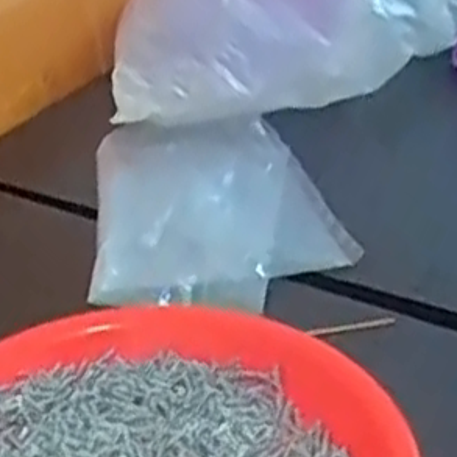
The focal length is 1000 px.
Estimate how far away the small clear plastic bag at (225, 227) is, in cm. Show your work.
Endpoints: (95, 251), (363, 251)
Actual span: about 16.2 cm
Apparent span = 363 - 95 = 268 px
Depth = focal length * actual span / apparent span = 1000 * 16.2 / 268 = 60.4 cm
